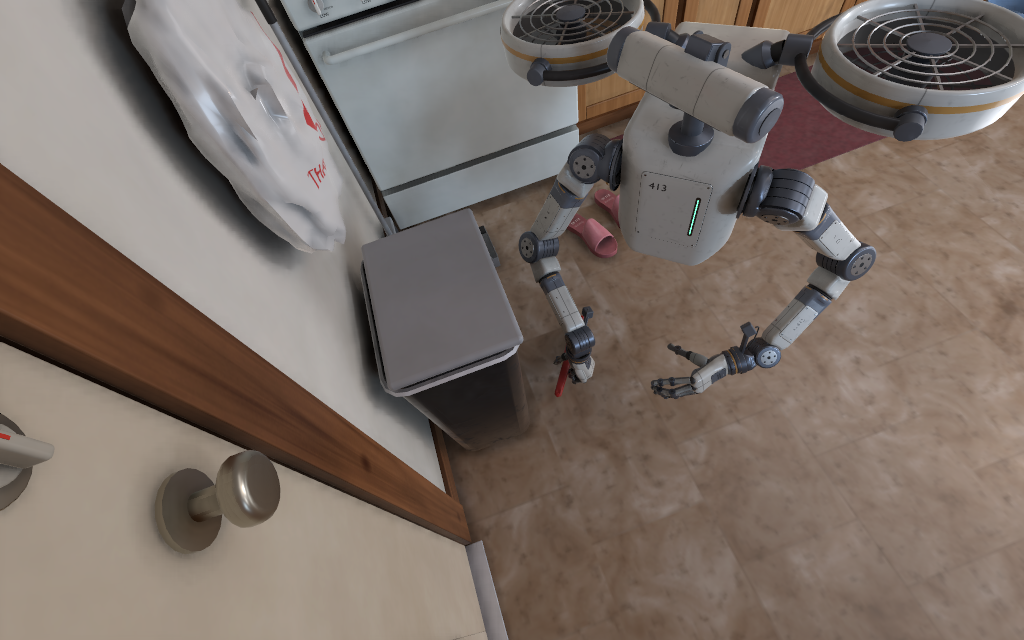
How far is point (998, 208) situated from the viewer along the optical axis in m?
1.465

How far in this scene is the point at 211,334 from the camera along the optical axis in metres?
0.414

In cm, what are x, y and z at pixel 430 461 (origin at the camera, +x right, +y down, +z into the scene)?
(-20.2, 35.1, 113.8)

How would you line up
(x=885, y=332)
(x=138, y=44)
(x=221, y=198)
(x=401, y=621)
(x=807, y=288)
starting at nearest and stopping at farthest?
(x=138, y=44)
(x=221, y=198)
(x=401, y=621)
(x=807, y=288)
(x=885, y=332)

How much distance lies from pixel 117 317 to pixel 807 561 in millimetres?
1330

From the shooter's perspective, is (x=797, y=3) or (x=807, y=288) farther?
(x=797, y=3)

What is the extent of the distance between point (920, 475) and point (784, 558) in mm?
402

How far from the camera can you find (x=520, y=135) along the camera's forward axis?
1589 millimetres

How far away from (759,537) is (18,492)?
1.281m

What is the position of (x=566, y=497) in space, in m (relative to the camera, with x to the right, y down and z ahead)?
(0.143, 0.467, 1.207)

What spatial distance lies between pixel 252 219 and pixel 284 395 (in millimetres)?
275

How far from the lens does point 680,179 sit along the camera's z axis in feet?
2.821

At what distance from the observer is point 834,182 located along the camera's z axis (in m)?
1.618

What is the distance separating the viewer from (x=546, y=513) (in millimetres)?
1194

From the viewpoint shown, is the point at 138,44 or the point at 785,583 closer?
the point at 138,44

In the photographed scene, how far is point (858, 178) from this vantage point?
5.286ft

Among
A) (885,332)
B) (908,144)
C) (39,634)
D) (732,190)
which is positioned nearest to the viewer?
(39,634)

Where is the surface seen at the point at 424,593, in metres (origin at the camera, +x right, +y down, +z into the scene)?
(-0.145, 0.452, 0.758)

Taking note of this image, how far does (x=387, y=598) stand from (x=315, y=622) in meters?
0.194

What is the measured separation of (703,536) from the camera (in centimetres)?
111.4

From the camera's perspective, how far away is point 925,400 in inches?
47.22

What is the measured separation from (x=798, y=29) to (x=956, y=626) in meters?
1.973

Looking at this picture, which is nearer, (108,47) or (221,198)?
(108,47)
